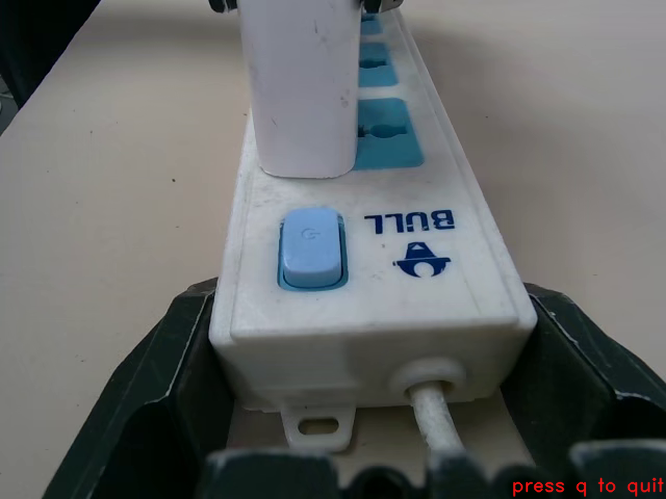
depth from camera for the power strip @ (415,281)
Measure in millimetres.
The image puts the power strip @ (415,281) at a depth of 73 mm.

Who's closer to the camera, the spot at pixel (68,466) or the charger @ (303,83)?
Looking at the spot at pixel (68,466) and the charger @ (303,83), what sits nearer the lens is the spot at pixel (68,466).

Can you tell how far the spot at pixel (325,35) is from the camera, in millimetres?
In camera coordinates, the spot at pixel (325,35) has a depth of 73 mm.

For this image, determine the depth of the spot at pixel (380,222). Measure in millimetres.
The spot at pixel (380,222) appears at a camera distance of 84 mm.

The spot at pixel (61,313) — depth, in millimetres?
As far as I can tell, the spot at pixel (61,313) is 106 mm from the camera.

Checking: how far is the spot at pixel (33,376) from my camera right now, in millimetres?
The camera is separated from the spot at pixel (33,376) by 94 mm.

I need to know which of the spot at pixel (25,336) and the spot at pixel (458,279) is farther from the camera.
Ranking the spot at pixel (25,336) and the spot at pixel (458,279) by depth, the farther comes out as the spot at pixel (25,336).

